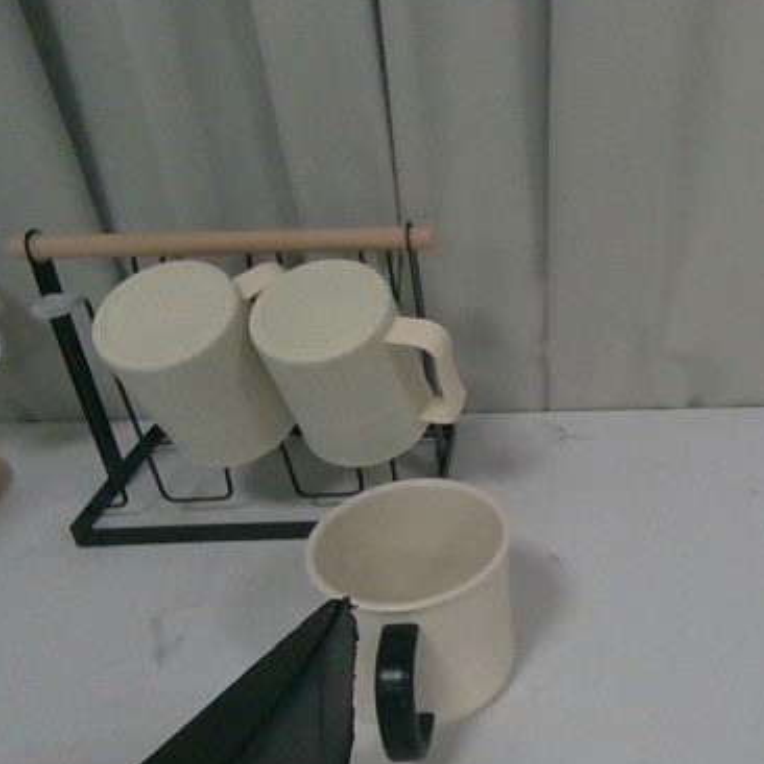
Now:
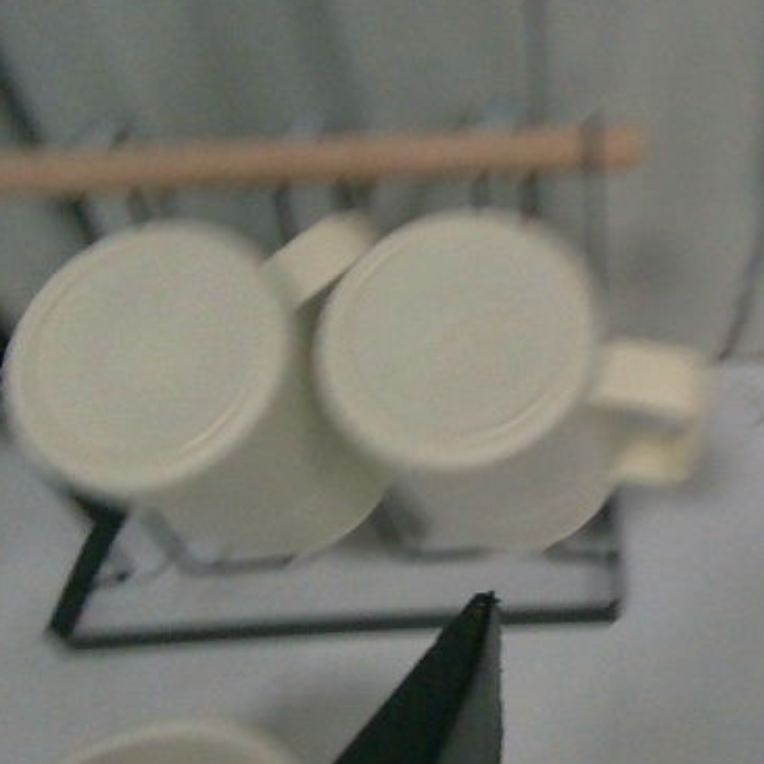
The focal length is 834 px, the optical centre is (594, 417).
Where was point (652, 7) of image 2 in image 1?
[459, 174]
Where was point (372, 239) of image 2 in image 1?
[286, 270]
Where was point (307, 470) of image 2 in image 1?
[239, 387]
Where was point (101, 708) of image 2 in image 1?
[96, 572]
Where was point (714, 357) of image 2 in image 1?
[538, 408]
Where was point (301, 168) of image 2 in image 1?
[257, 245]
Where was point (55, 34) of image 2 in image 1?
[137, 182]
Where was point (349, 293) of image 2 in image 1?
[269, 291]
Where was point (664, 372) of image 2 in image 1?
[423, 330]
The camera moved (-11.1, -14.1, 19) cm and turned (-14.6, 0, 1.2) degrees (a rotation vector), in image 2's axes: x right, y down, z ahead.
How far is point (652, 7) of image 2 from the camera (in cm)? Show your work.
Same point in image 1: (459, 174)
Lens distortion: small
Without the rotation = (459, 174) rotated by (14.6, 0, -1.2) degrees = (435, -78)
Disparity in x = 435 - 652 = -217 px
Pixels from centre = 435 - 594 = -159 px
Depth = (focal length × move right - pixels from centre × move ahead) / disparity = (834 × (-11.1) - (-159) × 19) / (-217) = (-9257.4 - (-3021)) / (-217) = -6236.4 / (-217) = 28.7 cm
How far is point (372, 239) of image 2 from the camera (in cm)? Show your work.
Same point in image 1: (286, 270)
Lens distortion: small
Without the rotation = (286, 270) rotated by (14.6, 0, -1.2) degrees = (255, 43)
Disparity in y = 43 - 239 = -196 px
Pixels from centre = 43 - 417 = -374 px
Depth = (focal length × move down - pixels from centre × move ahead) / disparity = (834 × (-14.1) - (-374) × 19) / (-196) = (-11759.4 - (-7106)) / (-196) = -4653.4 / (-196) = 23.7 cm
